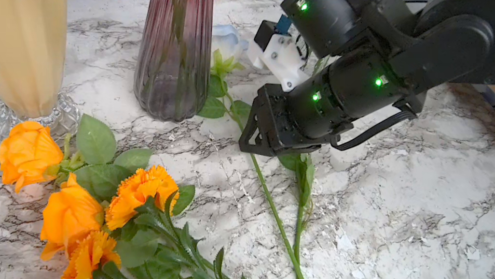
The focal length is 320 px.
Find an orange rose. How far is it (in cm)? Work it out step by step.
Position in the image: (28, 153)
Opposite edges: (16, 126), (38, 182)
Span in pixels = √((38 - 16)² + (182 - 126)²) = 60 px
Actual span ≈ 5.8 cm
Depth = focal length × actual span / span in pixels = 320 × 5.8 / 60 = 30.9 cm
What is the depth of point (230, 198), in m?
0.395
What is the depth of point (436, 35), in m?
0.190
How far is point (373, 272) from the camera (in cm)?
38.0
